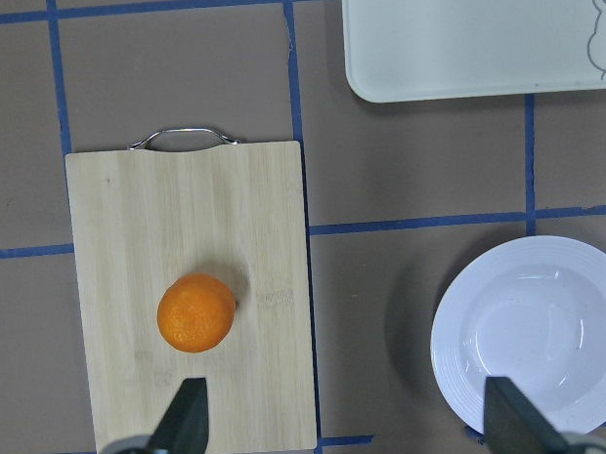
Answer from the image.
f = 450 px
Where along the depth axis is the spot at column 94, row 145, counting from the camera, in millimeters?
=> Approx. 469 millimeters
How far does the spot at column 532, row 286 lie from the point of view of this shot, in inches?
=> Approx. 19 inches
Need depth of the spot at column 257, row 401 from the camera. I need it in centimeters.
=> Approx. 48 centimeters
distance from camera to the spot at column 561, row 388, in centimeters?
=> Approx. 48 centimeters
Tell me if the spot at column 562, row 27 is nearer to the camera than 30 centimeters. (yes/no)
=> No
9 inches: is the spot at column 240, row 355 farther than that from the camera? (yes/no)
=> Yes
